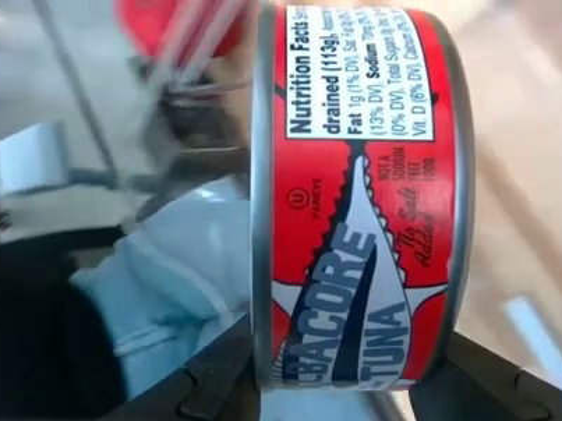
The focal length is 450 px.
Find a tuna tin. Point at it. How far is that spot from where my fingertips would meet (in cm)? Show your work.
Where the fingertips would meet: at (335, 330), depth ≈ 10.9 cm
Tuna tin: at (360, 195), depth ≈ 6.7 cm
Ahead = object depth − fingertip depth = 6.7 − 10.9 = -4.2 cm
Right of the fingertips ≈ 0.0 cm
Down from the fingertips ≈ -2.7 cm
Distance = √(ahead² + right² + down²) = √((-4.2)² + 0.0² + (-2.7)²) = 5.0 cm
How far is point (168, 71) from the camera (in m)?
0.24
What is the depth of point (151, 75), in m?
0.25
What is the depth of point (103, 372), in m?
0.68
